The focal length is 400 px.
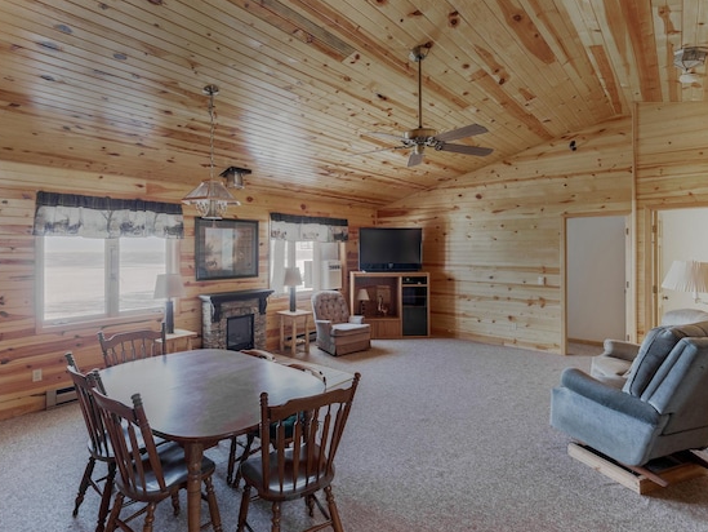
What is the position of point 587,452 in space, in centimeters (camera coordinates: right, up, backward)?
(172, -138, -308)

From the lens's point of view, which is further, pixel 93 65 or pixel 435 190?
pixel 435 190

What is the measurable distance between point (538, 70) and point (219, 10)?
122 inches

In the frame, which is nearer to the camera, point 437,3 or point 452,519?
point 452,519

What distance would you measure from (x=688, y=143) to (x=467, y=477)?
199 inches

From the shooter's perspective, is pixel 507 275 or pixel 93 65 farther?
pixel 507 275

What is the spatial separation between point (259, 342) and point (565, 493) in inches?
164

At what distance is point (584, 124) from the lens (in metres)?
5.94

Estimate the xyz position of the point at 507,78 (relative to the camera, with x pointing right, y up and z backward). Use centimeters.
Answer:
(152, 187, -411)

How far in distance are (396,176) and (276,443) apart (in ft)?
17.6

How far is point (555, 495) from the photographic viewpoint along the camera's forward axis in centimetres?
266

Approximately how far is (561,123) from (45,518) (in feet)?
22.1

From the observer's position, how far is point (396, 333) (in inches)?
284

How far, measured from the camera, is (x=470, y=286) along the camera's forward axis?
23.6 feet

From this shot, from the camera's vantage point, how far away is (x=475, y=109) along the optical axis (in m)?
4.63

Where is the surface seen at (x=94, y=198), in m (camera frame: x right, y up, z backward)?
(-2.80, 0.73, -4.19)

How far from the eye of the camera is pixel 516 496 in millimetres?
2634

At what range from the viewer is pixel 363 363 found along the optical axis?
5.63 m

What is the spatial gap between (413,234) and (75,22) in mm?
5816

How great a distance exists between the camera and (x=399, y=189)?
729 cm

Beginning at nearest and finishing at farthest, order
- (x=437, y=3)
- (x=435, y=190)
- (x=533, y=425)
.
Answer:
1. (x=437, y=3)
2. (x=533, y=425)
3. (x=435, y=190)

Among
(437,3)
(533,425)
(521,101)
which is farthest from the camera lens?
(521,101)

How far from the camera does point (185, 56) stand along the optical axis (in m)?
2.84
